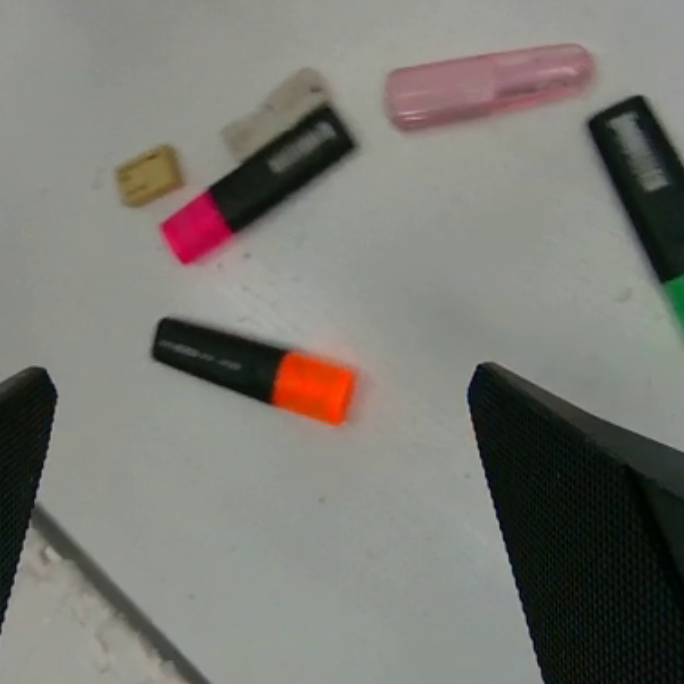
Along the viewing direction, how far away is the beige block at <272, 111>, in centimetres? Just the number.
34.3
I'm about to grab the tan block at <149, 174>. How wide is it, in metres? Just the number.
0.024
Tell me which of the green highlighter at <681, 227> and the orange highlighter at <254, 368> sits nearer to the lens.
green highlighter
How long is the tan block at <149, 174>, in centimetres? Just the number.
3.6
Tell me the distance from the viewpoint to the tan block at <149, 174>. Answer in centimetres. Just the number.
36.8
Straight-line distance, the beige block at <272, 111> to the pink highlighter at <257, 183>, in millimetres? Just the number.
36
